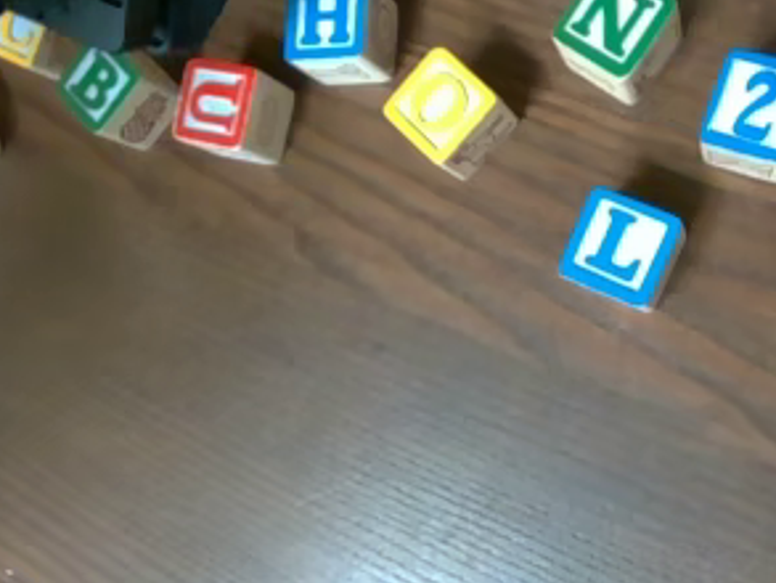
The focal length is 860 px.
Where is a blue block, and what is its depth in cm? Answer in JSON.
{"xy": [626, 242], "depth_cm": 26.6}
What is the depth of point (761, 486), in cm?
28.2
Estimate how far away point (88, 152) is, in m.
0.366
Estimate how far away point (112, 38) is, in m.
0.249
